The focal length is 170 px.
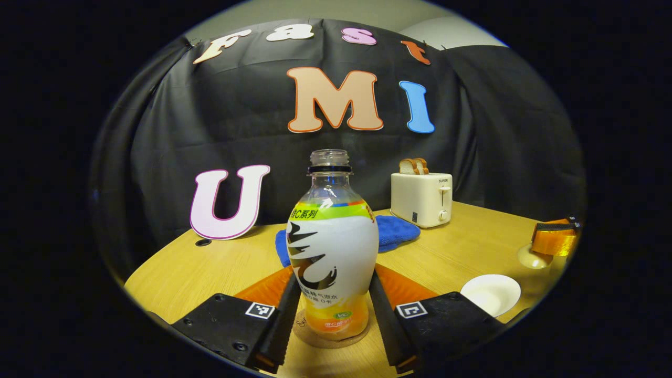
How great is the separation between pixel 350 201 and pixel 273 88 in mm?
621

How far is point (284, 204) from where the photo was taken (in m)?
0.57

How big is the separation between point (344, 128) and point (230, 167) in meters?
0.44

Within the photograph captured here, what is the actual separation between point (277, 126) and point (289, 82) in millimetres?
216

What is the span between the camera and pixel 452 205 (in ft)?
2.00

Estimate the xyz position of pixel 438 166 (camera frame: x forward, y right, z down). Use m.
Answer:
(0.729, 0.526, -0.148)

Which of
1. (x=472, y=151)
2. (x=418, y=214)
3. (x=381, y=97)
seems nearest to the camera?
(x=418, y=214)

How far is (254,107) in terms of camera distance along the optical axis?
0.47 m

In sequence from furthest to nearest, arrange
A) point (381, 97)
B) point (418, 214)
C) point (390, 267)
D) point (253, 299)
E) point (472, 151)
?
point (472, 151) → point (381, 97) → point (418, 214) → point (390, 267) → point (253, 299)

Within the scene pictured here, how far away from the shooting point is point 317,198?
0.348 ft

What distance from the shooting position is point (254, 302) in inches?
2.91

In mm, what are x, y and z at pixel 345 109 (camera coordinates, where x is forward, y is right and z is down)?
(563, 41, -355)

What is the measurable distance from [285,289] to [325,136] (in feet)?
1.84

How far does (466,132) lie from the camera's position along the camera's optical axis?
0.77m

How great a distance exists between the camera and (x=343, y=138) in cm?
58.7

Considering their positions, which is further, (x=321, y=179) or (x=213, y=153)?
(x=213, y=153)

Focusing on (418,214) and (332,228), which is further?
(418,214)

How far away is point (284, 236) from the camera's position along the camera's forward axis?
37.5 centimetres

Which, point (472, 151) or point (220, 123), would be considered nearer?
point (220, 123)

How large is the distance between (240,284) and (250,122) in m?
0.54

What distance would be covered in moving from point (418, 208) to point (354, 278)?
38.9cm

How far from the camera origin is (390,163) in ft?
2.15

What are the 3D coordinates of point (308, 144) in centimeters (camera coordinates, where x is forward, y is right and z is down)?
(55.7, -9.2, -18.8)
